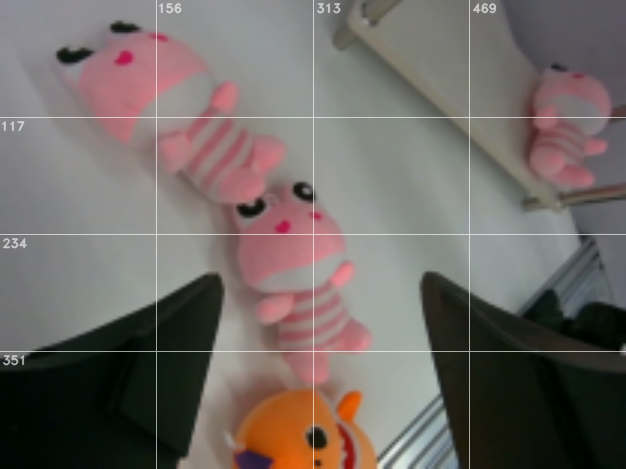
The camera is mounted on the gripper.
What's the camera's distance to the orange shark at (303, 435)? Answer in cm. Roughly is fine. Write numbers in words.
Thirty-five centimetres

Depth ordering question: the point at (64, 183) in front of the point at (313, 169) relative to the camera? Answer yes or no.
Yes

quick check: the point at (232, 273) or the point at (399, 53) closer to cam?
The point at (232, 273)

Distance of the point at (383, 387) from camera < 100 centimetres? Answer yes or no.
Yes

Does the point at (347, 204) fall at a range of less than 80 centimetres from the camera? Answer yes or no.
Yes

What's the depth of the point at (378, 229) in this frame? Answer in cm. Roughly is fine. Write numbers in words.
Fifty-two centimetres

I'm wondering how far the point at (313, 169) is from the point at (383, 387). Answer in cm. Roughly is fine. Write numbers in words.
Thirty centimetres

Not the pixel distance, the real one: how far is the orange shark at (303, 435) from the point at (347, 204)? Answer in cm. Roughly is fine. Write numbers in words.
Twenty-seven centimetres

